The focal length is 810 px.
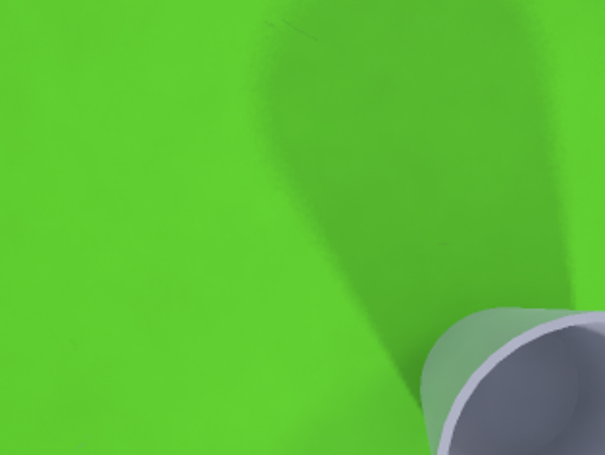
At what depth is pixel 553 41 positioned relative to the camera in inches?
12.49

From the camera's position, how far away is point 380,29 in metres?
0.313

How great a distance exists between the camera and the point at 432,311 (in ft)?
1.054

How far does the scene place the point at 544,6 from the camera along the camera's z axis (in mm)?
316

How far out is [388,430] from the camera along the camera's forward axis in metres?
0.323

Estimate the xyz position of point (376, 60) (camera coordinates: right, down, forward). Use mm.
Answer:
(27, -62, 314)

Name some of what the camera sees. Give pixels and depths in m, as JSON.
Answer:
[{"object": "cup", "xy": [586, 448], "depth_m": 0.307}]

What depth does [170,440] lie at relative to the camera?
318 millimetres

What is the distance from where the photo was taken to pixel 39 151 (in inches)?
12.10

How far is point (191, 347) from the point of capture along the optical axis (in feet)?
1.037
